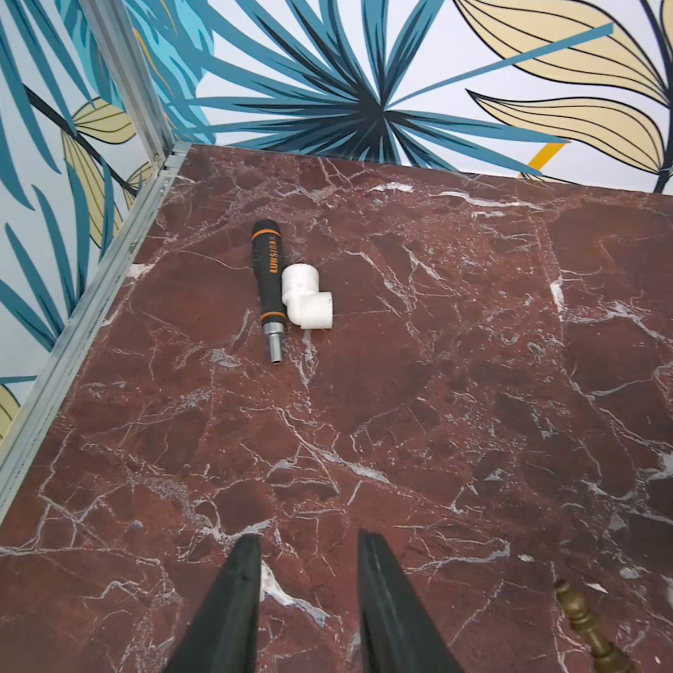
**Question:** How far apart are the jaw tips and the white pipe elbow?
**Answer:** About 276 millimeters straight-line.

